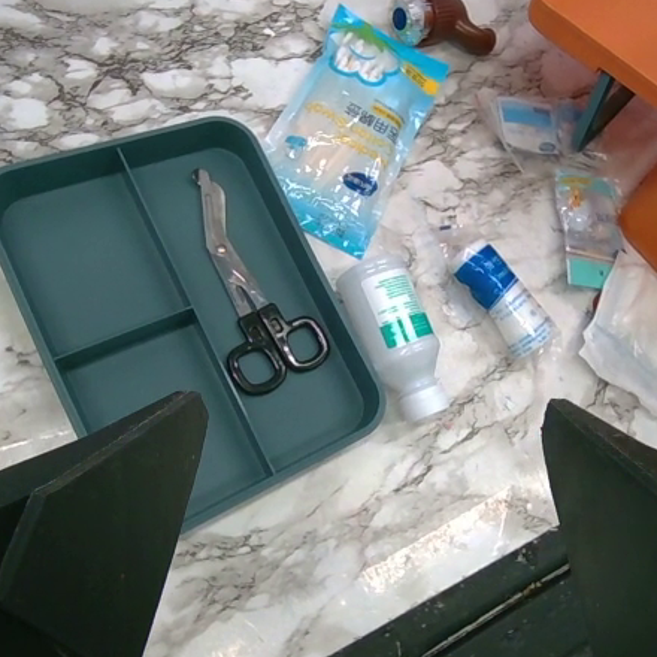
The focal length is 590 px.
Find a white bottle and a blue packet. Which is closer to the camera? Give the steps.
White bottle: at (377, 288), depth ≈ 34.4 cm
Blue packet: at (339, 139), depth ≈ 39.9 cm
Depths: 34.4 < 39.9
Closer: white bottle
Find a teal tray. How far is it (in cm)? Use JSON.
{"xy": [94, 227], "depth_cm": 34.0}
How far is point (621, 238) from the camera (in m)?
0.47
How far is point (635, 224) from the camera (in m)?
0.47
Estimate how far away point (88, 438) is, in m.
0.11
